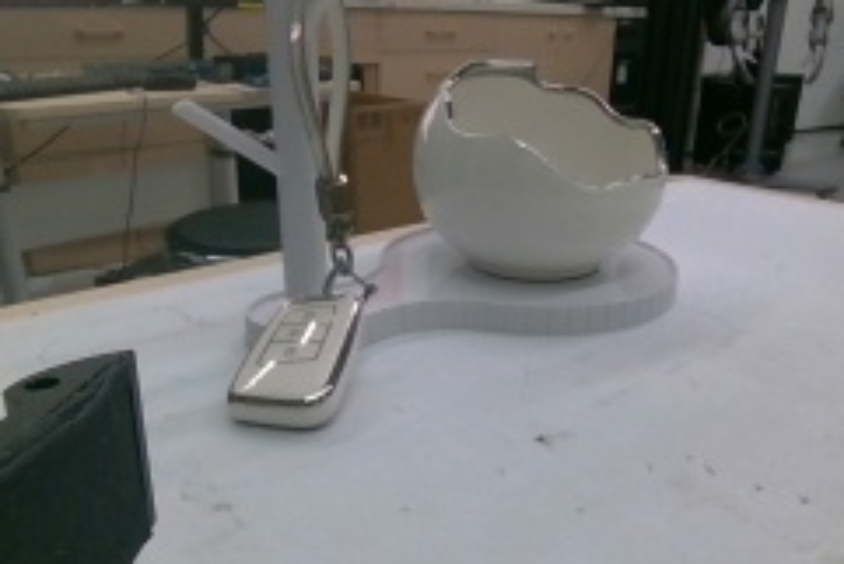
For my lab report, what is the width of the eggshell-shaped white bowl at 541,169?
12.4 centimetres
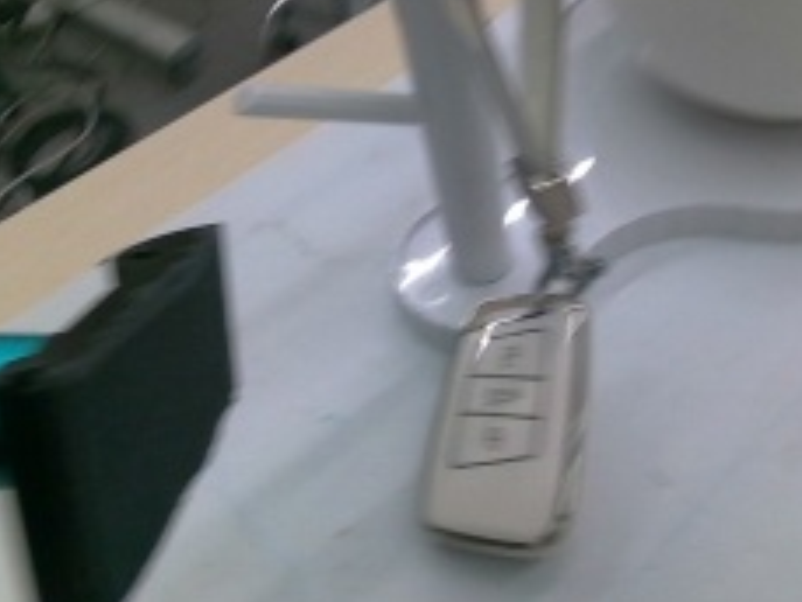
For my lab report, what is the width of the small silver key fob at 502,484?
3.9 centimetres
